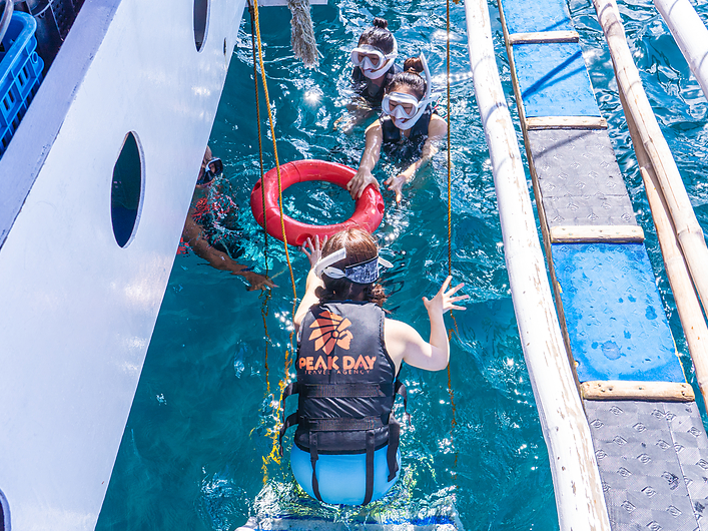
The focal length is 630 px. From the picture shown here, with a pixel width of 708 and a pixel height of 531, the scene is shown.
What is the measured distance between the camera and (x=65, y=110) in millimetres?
2387

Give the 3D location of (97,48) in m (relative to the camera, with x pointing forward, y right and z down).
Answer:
(2.65, -1.09, -0.92)

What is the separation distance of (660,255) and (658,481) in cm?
281

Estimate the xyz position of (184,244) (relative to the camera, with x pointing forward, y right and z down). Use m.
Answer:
(4.61, -1.24, -0.15)

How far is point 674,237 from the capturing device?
3.46 meters

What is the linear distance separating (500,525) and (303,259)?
227 centimetres

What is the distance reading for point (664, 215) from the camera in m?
3.56

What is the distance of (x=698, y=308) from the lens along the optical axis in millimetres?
3124

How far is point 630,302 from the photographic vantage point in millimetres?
3478

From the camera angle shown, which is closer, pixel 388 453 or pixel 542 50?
pixel 388 453

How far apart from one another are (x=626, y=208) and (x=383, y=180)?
211 centimetres

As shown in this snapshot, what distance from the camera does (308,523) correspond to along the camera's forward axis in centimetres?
335

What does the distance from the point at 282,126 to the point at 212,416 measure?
2907 millimetres

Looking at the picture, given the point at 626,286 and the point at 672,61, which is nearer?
the point at 626,286

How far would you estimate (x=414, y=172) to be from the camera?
5.17 m

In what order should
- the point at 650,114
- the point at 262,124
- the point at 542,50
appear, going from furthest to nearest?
the point at 262,124 > the point at 542,50 > the point at 650,114

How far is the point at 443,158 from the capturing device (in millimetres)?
5510

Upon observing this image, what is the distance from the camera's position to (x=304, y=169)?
510cm

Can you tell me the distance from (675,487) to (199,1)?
13.1ft

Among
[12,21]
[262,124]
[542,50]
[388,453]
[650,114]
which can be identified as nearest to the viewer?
[12,21]

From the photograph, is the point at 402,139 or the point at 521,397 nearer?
the point at 521,397

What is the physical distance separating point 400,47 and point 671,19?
134 inches

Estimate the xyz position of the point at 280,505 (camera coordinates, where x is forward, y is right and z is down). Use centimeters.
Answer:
(362, -42, 136)
